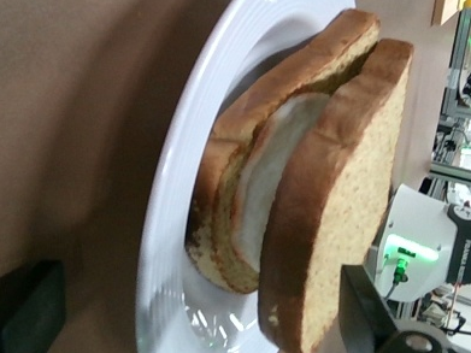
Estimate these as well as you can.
1. If the gripper moves 1 cm in the direction it points, is it still short of the plate at pixel <202, 346>, or not? Answer in JSON.
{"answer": true}
2. Exercise: find the lateral displacement from the fingertips to the slice at pixel <331, 195>. In cm, please. No need to be exact. Answer in JSON. Use signs: + is right.
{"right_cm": 4}
3. Is the plate at pixel <202, 346> within 2.5 cm of the gripper's line of approach? Answer in JSON.
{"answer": false}
